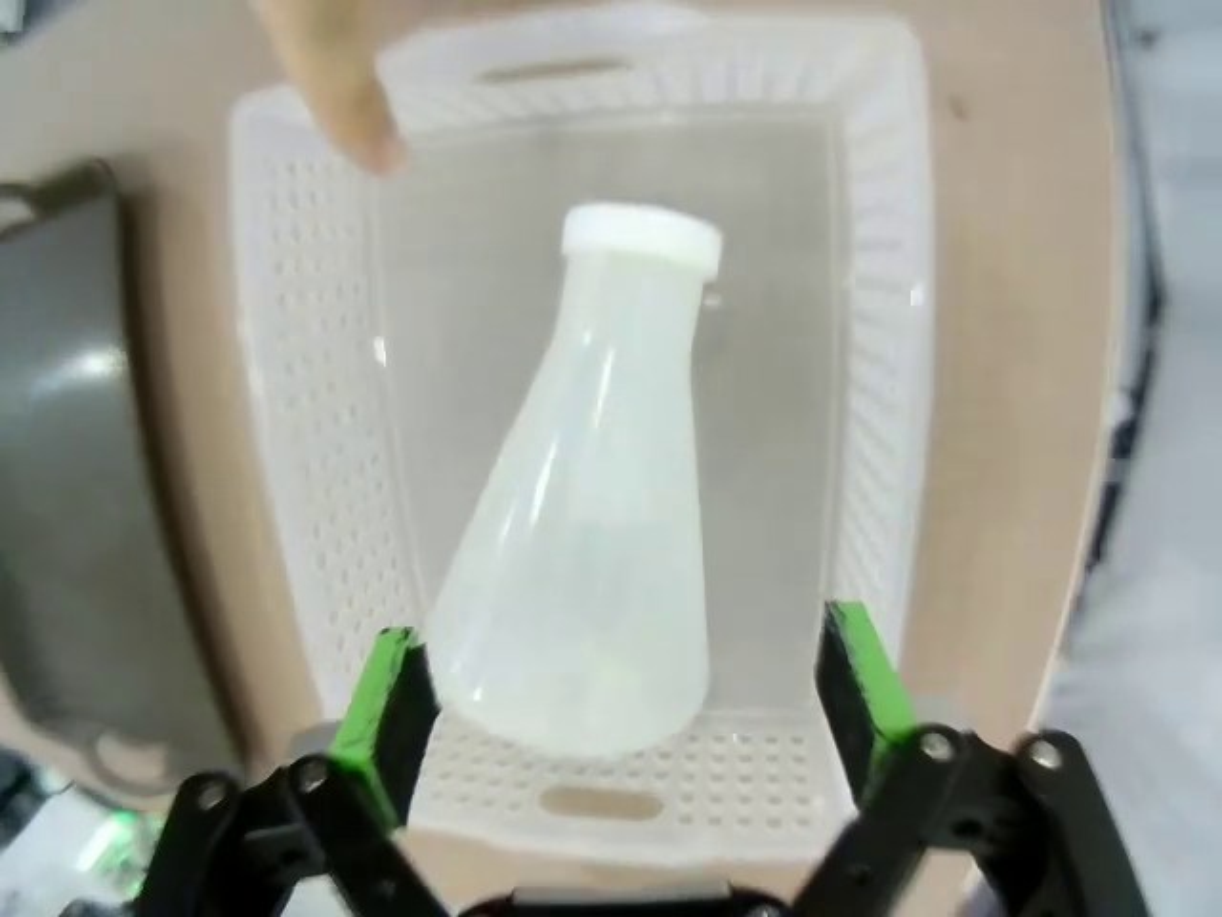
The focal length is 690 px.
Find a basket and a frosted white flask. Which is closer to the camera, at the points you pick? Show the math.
Basket: at (396, 297), depth ~ 27.0 cm
Frosted white flask: at (566, 639), depth ~ 20.7 cm
Comparison: 20.7 < 27.0
Closer to the camera: frosted white flask
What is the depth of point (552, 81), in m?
0.197
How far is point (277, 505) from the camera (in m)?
0.222
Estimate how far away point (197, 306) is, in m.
0.288
